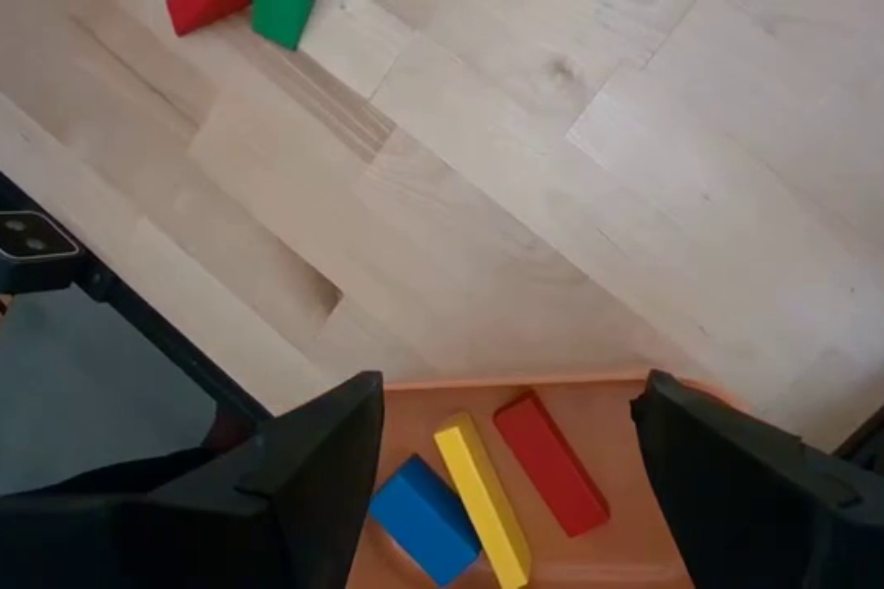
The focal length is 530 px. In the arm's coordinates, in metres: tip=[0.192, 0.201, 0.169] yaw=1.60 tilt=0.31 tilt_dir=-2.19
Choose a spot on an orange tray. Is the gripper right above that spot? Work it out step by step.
Orange tray: pixel (627, 475)
Spot straight below the gripper: (570, 277)
Gap right in the image ~ 0.034 m
Gap up in the image ~ -0.105 m
Image right, in the arm's axes = (cos(yaw), sin(yaw)) = (cos(1.60), sin(1.60)) = (-0.029, 1.000)
Image up, in the arm's axes = (-sin(yaw), cos(yaw)) = (-1.000, -0.029)
Move = gap right * image right + gap up * image up = 0.034 * (-0.029, 1.000) + (-0.105) * (-1.000, -0.029) = (0.104, 0.037) m
Goal = tip + move = (0.192, 0.201) + (0.104, 0.037) = (0.296, 0.238) m
Length of the move = sqrt(0.104**2 + 0.037**2) = 0.110 m
Lined up (within 0.02 m)? 0.110 >= 0.02, so no
